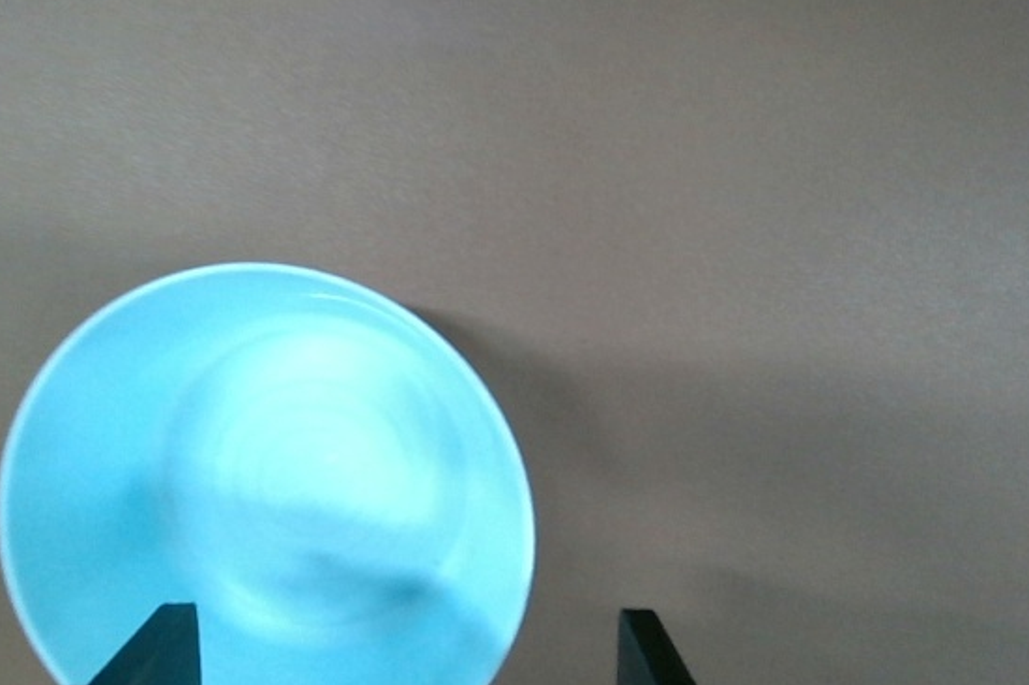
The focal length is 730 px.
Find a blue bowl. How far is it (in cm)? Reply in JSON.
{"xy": [257, 444], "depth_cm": 19.4}
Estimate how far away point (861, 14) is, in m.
0.181
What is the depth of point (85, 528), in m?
0.174
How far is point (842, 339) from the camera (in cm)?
19.0
